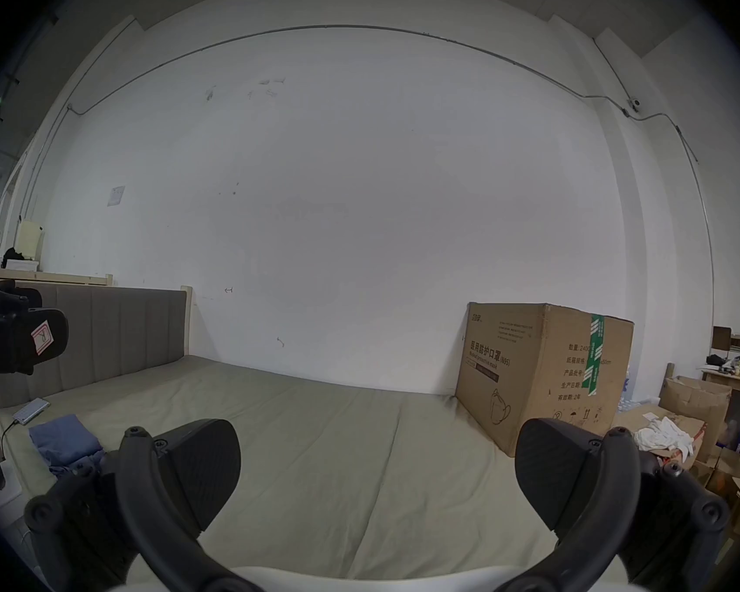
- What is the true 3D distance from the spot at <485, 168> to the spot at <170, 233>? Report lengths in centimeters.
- 191.8 centimeters.
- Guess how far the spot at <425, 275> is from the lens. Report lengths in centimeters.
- 119.7 centimeters.
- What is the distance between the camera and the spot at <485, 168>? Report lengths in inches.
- 47.8 inches.
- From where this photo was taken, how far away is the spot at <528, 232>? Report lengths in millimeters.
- 1211 millimeters.
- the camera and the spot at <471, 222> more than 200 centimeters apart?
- Nope.
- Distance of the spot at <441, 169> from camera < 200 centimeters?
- Yep.
